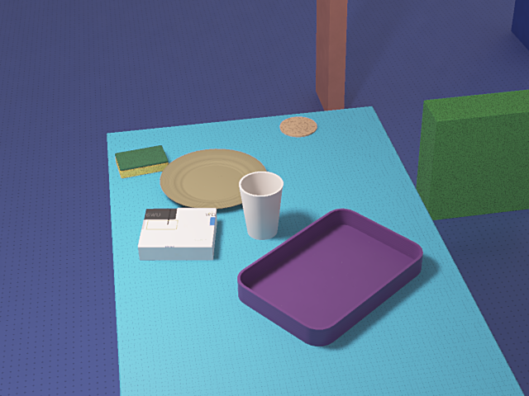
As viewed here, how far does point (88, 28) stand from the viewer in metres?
4.52

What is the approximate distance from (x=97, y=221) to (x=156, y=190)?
4.310ft

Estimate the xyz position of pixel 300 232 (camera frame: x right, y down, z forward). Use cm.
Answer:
(6.8, 6.5, 177.7)

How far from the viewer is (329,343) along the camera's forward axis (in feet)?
5.19

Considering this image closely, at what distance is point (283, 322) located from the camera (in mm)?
1609

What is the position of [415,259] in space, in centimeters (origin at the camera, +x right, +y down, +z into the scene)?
(27.5, 11.2, 170.3)

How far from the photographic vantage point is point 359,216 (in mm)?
1818

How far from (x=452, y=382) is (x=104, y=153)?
2330mm

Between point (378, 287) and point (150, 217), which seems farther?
point (150, 217)

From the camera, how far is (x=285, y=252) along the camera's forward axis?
1.76 meters

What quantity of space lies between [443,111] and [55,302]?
1.37 m

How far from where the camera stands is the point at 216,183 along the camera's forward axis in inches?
77.96

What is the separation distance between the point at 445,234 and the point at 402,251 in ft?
4.60

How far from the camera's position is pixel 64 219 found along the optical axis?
10.665ft

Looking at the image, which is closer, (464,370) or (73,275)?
(464,370)

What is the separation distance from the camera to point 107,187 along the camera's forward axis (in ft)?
11.16

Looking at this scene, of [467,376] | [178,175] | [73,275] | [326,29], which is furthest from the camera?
[326,29]
